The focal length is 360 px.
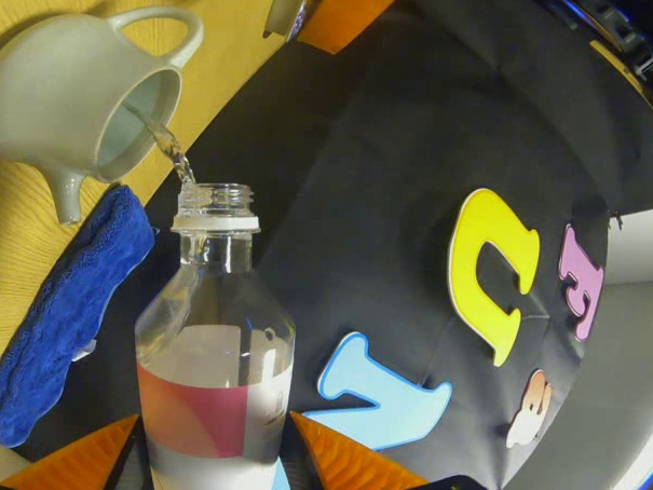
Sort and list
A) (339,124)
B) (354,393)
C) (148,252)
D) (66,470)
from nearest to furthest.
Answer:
1. (66,470)
2. (148,252)
3. (354,393)
4. (339,124)

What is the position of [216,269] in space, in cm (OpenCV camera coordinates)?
(-3.4, 0.9, 10.3)

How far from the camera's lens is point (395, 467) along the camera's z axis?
8.9 centimetres

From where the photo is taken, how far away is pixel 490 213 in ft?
2.114

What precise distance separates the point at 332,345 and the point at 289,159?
1.078ft

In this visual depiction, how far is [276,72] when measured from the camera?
0.550 meters

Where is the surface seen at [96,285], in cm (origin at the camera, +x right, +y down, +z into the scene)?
(-23.8, 4.7, 29.6)

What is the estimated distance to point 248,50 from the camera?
42.4 cm

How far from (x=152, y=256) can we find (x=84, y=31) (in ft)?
1.293

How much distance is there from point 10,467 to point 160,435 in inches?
15.09

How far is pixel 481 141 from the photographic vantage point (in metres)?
0.650

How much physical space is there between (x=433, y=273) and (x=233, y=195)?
523 millimetres

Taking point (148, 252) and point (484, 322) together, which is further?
point (484, 322)

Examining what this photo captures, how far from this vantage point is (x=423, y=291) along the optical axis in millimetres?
560

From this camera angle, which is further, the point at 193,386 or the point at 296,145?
the point at 296,145

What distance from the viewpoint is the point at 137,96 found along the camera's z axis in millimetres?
119

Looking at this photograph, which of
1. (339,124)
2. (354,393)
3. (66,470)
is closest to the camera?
(66,470)

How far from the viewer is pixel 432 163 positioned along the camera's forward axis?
0.625 metres

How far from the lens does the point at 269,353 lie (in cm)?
9.9

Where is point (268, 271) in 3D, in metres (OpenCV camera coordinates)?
(-0.081, 0.042, 0.473)

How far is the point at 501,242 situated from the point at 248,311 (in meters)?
0.677

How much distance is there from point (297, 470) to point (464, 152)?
0.687 meters

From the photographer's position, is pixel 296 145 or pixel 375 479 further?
pixel 296 145
